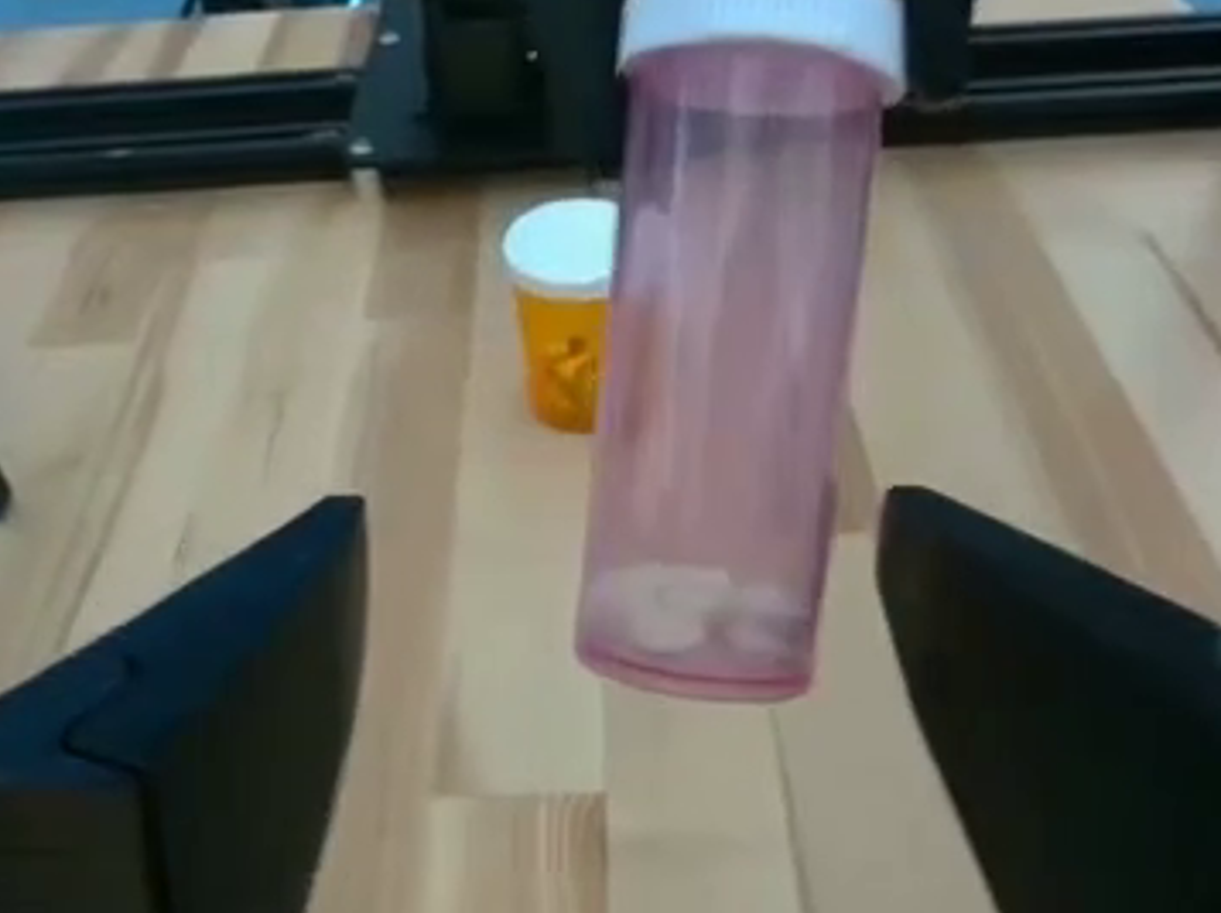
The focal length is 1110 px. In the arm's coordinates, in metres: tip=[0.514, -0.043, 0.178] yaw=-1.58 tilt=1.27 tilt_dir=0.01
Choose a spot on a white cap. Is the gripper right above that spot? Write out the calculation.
White cap: at (764, 25)
Spot straight below the gripper: (623, 542)
Error right in the picture ≈ 0.014 m
Error up in the picture ≈ 0.016 m
Picture right, in the arm's axes = (cos(yaw), sin(yaw)) = (cos(-1.58), sin(-1.58)) = (-0.009, -1.000)
Picture up, in the arm's axes = (-sin(yaw), cos(yaw)) = (1.000, -0.009)
Move = error right × picture right + error up × picture up = 0.014 × (-0.009, -1.000) + 0.016 × (1.000, -0.009) = (0.016, -0.014) m
Goal = tip + move = (0.514, -0.043) + (0.016, -0.014) = (0.530, -0.057) m
Length of the move = √(0.016² + (-0.014)²) = 0.021 m
Lined up (within 0.02 m)? 0.021 ≥ 0.02, so no
